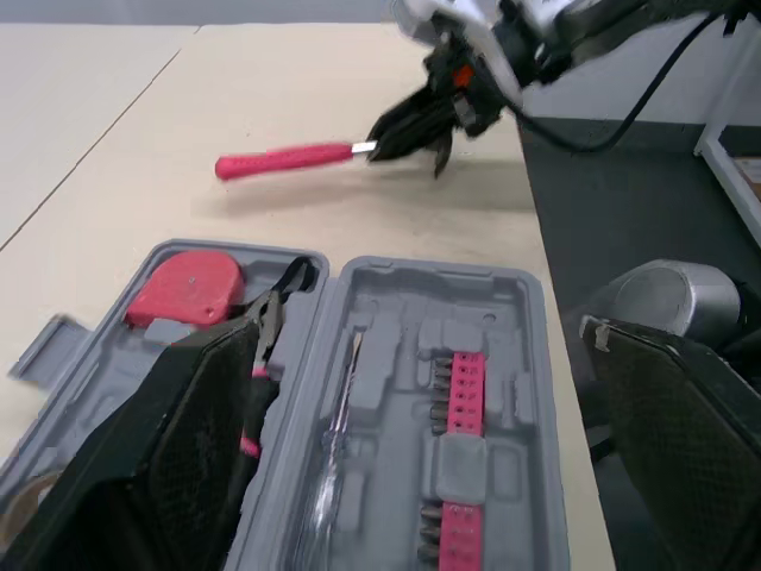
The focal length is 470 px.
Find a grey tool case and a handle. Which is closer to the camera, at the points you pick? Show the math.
Grey tool case: at (419, 312), depth ≈ 27.0 cm
Handle: at (231, 167), depth ≈ 34.1 cm
Depths: 27.0 < 34.1
Answer: grey tool case
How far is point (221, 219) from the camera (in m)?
0.351
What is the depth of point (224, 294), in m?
0.272
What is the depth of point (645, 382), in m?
0.080
